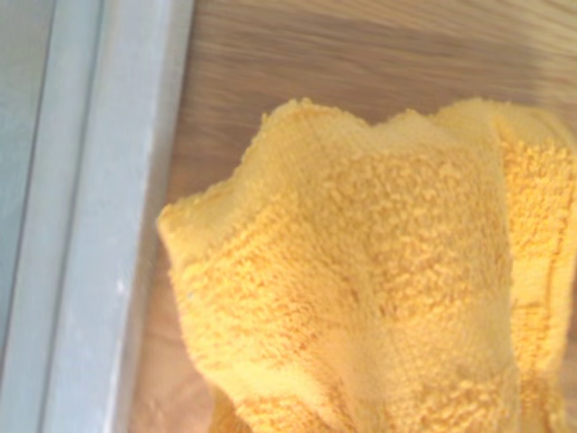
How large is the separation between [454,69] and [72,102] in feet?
0.405

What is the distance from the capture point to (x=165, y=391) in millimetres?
179

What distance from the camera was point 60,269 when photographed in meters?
0.170

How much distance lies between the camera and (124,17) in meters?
0.168

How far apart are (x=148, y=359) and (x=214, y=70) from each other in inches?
3.81

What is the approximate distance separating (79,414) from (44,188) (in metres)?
0.071

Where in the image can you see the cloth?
(379, 280)

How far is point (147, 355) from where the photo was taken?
178 mm

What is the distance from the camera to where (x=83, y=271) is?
16.9cm

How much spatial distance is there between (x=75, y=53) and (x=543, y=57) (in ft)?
0.498

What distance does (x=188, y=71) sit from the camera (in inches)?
6.91

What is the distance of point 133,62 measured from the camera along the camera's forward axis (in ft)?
0.550

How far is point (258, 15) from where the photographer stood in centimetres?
17.6

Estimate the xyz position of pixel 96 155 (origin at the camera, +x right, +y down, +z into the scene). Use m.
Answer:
(-0.062, -0.020, 0.168)

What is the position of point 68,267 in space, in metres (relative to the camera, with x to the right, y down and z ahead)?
(-0.071, 0.015, 0.169)
